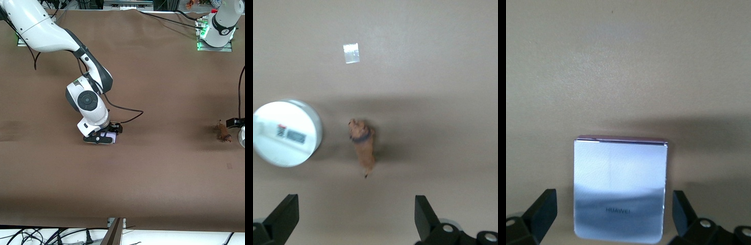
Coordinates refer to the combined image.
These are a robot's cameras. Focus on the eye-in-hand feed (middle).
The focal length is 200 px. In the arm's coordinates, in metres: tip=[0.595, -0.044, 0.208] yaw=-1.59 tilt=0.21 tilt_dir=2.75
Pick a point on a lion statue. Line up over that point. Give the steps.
Lion statue: at (362, 145)
Going straight down, the gripper lands at: (370, 137)
Error right in the picture: about -0.013 m
Error up in the picture: about -0.012 m
Picture right, in the arm's axes = (cos(yaw), sin(yaw)) = (cos(-1.59), sin(-1.59)) = (-0.019, -1.000)
Picture up, in the arm's axes = (-sin(yaw), cos(yaw)) = (1.000, -0.019)
Move = error right * picture right + error up * picture up = -0.013 * (-0.019, -1.000) + (-0.012) * (1.000, -0.019) = (-0.012, 0.013) m
Goal = tip + move = (0.595, -0.044) + (-0.012, 0.013) = (0.583, -0.031) m
Length of the move = sqrt((-0.012)^2 + 0.013^2) = 0.018 m
Lined up to begin with (within 0.02 m)? 0.018 < 0.02, so yes
